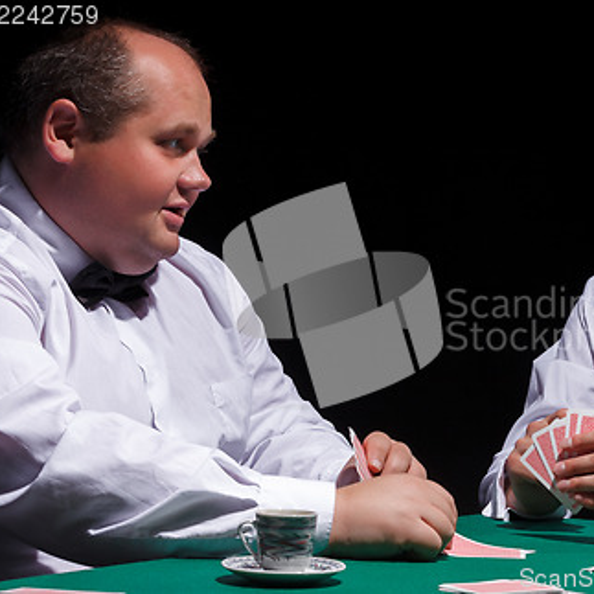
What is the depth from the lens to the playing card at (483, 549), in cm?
228.9
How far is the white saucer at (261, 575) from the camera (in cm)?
187.0
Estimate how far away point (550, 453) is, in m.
2.842
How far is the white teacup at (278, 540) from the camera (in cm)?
190.2
